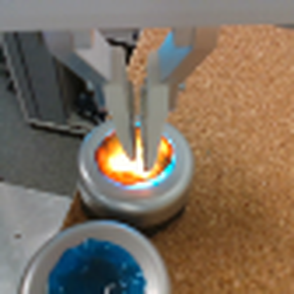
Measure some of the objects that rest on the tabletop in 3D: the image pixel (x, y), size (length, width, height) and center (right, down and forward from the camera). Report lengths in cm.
- silver metal cup: [145, 204], [6.5, 5.6, 4.0], [-0.7, 2.1, 21.9] cm

